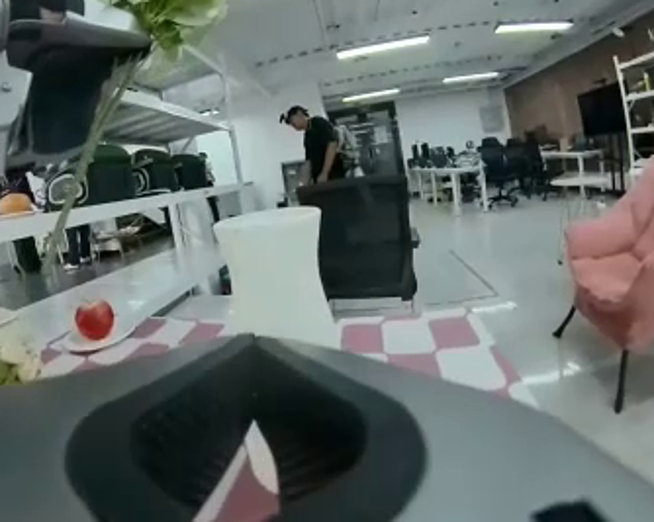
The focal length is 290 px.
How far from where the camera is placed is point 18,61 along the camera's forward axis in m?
0.085

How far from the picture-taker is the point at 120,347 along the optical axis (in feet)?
1.545

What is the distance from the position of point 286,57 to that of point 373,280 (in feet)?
13.127

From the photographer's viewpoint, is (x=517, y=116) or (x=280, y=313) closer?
(x=280, y=313)

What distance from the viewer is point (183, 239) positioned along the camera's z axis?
2137mm

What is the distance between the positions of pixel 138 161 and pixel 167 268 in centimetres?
61.0

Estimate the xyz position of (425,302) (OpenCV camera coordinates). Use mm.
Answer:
(712, 305, 2193)

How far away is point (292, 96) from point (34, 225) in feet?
16.770

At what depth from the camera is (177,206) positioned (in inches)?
80.90

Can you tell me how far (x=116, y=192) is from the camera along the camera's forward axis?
0.936 meters

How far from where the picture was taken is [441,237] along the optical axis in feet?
11.921

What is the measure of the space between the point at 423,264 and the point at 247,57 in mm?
3614

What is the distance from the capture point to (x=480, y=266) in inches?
103.69

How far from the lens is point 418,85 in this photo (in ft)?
15.927

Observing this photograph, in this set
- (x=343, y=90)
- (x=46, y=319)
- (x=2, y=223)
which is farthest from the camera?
(x=343, y=90)

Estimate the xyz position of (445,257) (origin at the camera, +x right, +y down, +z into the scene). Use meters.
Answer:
(1.184, -0.014, 2.993)

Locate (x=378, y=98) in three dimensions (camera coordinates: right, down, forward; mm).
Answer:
(1074, -2952, 5021)

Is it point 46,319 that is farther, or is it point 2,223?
point 46,319

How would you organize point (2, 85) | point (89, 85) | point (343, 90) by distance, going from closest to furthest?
point (2, 85)
point (89, 85)
point (343, 90)

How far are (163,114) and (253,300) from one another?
1406 mm

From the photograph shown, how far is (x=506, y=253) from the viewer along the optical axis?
9.281ft

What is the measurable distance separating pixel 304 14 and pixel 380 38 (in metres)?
1.545

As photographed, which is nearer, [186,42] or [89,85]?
[89,85]
